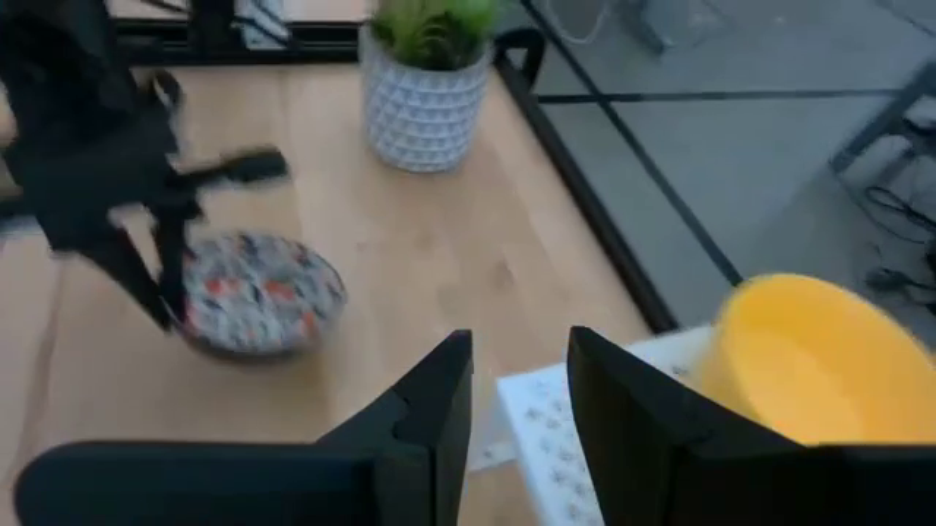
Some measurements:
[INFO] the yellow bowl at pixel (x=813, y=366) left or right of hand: Right.
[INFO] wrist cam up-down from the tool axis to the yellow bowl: 0.097 meters down.
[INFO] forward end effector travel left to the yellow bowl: 0.143 meters.
